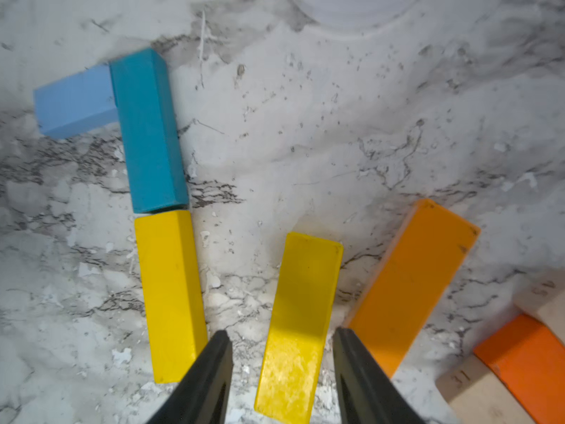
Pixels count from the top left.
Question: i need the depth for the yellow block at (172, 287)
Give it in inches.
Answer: Approximately 5 inches

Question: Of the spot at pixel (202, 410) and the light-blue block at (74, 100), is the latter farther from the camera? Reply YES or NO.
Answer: YES

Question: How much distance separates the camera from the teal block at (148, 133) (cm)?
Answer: Approximately 14 centimeters

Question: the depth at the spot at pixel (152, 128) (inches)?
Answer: Approximately 5 inches

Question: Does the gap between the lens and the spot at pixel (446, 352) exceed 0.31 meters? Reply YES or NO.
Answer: NO

